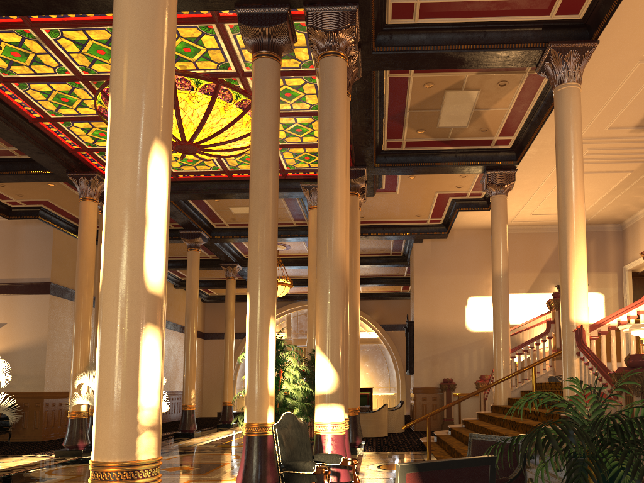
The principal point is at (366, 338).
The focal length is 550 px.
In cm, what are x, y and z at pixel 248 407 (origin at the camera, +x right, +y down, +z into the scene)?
(-133, 79, 630)

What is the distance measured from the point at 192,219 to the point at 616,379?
12.5m

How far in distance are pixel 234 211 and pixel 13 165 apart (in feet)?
17.0

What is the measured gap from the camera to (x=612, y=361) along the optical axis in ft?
23.6

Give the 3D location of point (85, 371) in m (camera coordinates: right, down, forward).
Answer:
(-5.64, 0.67, 11.06)

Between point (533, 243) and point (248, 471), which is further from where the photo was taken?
point (533, 243)

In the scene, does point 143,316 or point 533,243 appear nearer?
point 143,316

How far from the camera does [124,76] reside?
120 inches

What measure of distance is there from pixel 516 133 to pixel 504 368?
4.65 m

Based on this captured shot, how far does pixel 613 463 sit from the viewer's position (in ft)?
11.1

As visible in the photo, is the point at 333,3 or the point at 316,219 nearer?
the point at 333,3

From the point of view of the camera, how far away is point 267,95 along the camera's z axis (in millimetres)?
6622

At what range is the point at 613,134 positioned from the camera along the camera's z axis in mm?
10963

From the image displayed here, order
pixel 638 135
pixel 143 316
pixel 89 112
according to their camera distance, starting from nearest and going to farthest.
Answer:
pixel 143 316, pixel 89 112, pixel 638 135

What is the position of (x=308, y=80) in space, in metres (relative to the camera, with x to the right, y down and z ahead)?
(-0.96, -4.10, 8.68)

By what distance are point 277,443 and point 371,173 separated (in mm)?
8371

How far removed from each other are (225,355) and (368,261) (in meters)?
6.17

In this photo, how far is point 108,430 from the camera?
113 inches

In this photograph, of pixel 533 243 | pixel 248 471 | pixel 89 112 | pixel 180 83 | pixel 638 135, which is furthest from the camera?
pixel 533 243

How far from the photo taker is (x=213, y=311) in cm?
2869

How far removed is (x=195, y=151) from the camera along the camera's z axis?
32.2ft

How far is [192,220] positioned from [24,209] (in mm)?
4309

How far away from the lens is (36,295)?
15.1 m
